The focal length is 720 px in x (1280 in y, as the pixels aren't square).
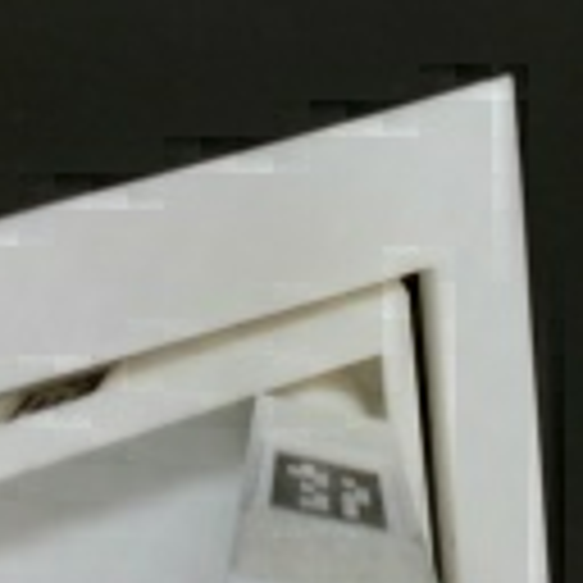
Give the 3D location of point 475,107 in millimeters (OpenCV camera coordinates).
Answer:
(40, -23, 155)

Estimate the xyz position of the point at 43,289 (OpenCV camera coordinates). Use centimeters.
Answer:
(-5.3, 0.0, 16.0)

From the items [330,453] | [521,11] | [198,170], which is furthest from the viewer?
[521,11]

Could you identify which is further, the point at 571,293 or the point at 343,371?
the point at 571,293

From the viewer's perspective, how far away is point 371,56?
0.593 feet

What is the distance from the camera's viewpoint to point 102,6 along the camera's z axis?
0.595 ft

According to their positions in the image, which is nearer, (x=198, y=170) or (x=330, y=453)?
(x=330, y=453)

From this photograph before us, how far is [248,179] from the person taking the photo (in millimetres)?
158

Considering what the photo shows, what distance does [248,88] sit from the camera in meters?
0.182

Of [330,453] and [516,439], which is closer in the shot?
[330,453]

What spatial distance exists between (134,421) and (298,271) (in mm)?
41

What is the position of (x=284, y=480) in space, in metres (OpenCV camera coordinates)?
(-0.001, 0.018, 0.123)

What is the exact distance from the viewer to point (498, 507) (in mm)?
160

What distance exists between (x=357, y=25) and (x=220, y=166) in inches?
1.76

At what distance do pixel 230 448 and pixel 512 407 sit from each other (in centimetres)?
7.3

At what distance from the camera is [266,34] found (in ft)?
0.594

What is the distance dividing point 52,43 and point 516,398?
0.395ft

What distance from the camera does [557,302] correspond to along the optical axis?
184 millimetres

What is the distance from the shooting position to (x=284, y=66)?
18.2 centimetres

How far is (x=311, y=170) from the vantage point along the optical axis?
15.7 centimetres

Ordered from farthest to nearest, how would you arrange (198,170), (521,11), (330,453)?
(521,11), (198,170), (330,453)

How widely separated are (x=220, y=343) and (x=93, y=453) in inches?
1.85

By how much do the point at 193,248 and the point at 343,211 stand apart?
0.033 metres
